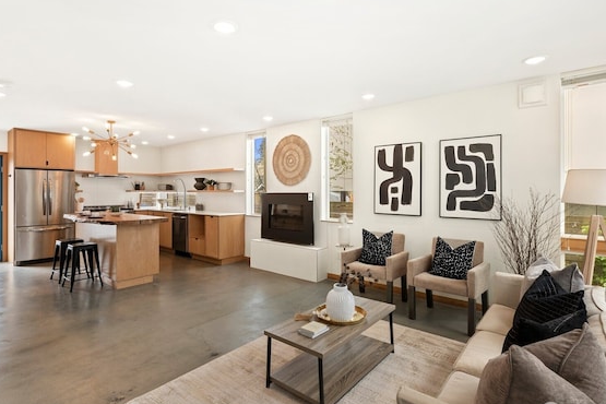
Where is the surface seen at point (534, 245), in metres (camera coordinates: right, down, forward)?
(2.48, 0.46, 3.59)

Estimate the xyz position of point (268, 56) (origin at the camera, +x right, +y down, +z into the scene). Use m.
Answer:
(-0.32, -1.34, 2.95)

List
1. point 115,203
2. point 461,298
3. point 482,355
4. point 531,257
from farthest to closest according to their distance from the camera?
1. point 115,203
2. point 461,298
3. point 531,257
4. point 482,355

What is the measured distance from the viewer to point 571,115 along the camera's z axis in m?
3.56

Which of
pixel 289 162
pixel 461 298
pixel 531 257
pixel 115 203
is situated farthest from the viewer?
pixel 115 203

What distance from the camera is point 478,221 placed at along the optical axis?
13.1ft

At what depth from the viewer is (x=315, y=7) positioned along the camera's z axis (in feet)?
7.12

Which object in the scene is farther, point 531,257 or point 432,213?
point 432,213

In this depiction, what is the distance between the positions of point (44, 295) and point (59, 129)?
3.43m

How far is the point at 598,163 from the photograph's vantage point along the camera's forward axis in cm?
343

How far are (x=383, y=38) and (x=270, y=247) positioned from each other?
406 cm

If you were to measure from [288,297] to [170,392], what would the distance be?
2.25 metres

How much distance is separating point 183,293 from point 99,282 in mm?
1533

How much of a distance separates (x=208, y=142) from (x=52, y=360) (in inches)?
219

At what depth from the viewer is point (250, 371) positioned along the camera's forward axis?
256cm

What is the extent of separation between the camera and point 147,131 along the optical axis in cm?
651

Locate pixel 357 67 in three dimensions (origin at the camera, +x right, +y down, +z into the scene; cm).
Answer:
(55, -136, 325)

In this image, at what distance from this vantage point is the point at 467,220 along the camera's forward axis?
161 inches

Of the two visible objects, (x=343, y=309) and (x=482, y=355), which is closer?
(x=482, y=355)

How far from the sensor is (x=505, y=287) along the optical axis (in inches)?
114

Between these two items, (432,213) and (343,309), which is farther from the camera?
(432,213)

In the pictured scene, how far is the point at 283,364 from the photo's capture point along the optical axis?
2.69 meters

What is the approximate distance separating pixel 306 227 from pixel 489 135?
296 centimetres
